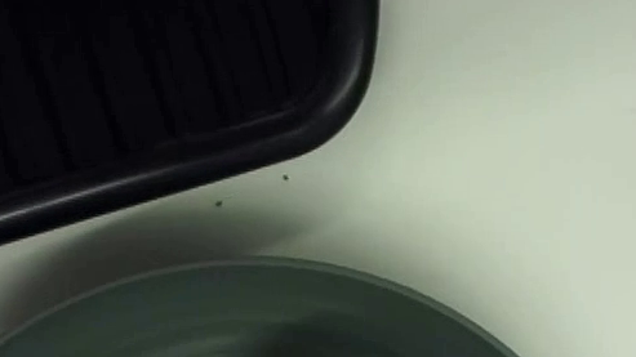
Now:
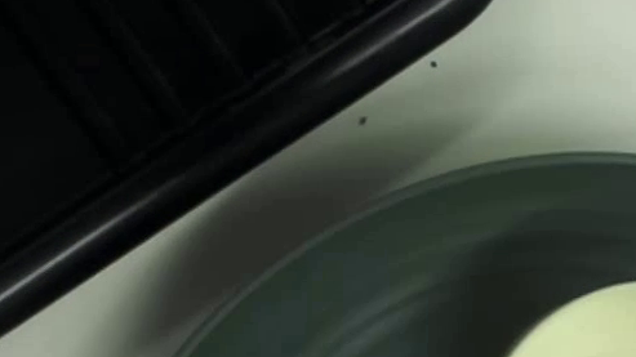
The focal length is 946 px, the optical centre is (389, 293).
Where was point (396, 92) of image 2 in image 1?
[251, 189]
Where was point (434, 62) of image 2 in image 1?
[286, 176]
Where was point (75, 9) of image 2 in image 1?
[22, 59]
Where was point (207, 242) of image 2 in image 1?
[68, 260]
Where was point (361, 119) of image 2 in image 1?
[218, 202]
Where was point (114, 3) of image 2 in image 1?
[53, 63]
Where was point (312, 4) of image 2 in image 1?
[201, 107]
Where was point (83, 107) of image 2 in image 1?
[5, 131]
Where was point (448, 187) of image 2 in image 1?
[249, 266]
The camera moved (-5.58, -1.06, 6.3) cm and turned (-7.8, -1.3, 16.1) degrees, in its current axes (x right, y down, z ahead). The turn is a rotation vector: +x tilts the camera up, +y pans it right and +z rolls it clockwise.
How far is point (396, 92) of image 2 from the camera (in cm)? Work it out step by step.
Same point in image 1: (251, 189)
Lens distortion: small
Without the rotation = (251, 189) rotated by (7.8, 1.3, -16.1) degrees = (228, 99)
Parallax in x = 228 - 396 = -168 px
Pixels from centre = 228 - 389 = -161 px
Depth = (focal length × move right - pixels from centre × move ahead) / parallax = (946 × (-5.58) - (-161) × 6.3) / (-168) = (-5278.68 - (-1014.3)) / (-168) = -4264.38 / (-168) = 25.4 cm
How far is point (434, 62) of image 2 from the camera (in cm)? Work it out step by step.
Same point in image 1: (286, 176)
Lens distortion: small
Without the rotation = (286, 176) rotated by (7.8, 1.3, -16.1) degrees = (258, 76)
Parallax in x = 258 - 434 = -176 px
Pixels from centre = 258 - 389 = -131 px
Depth = (focal length × move right - pixels from centre × move ahead) / parallax = (946 × (-5.58) - (-131) × 6.3) / (-176) = (-5278.68 - (-825.3)) / (-176) = -4453.38 / (-176) = 25.3 cm
